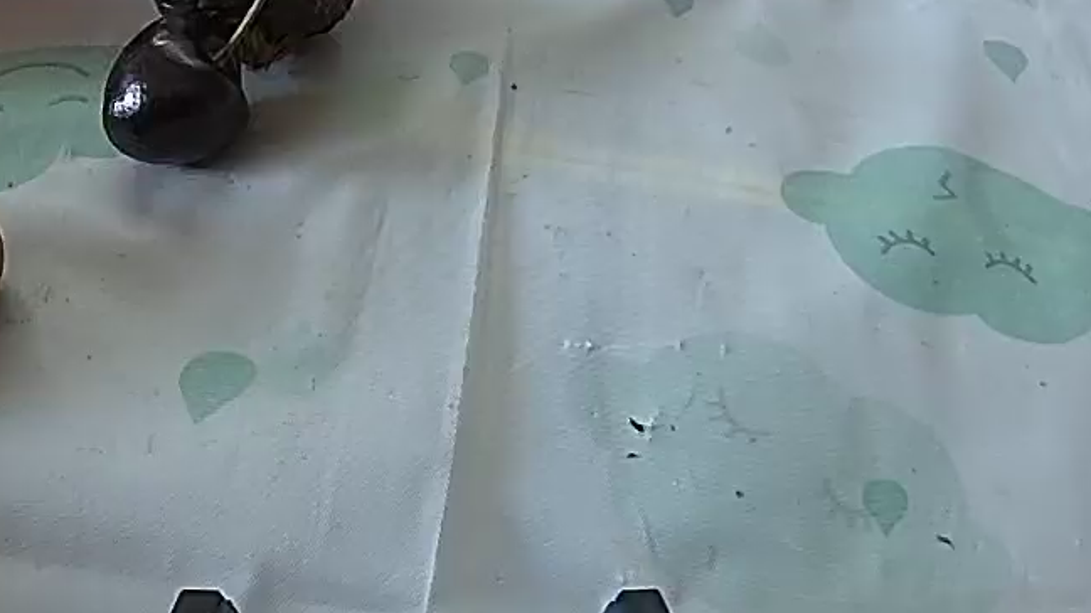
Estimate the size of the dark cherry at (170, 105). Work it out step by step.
True span: about 2.2 cm
Endpoints: (131, 158), (208, 55)
Apparent span = sqrt((208 - 131)^2 + (158 - 55)^2) = 129 px
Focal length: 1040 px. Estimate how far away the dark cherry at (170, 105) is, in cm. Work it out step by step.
Distance from the camera = focal length * true span / apparent span = 1040 * 2.2 / 129 = 17.7 cm
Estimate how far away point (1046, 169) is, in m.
0.18
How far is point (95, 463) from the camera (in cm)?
14.4
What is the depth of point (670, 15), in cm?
20.3
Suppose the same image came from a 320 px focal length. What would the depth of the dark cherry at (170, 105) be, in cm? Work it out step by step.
Distance from the camera = focal length * true span / apparent span = 320 * 2.2 / 129 = 5.5 cm
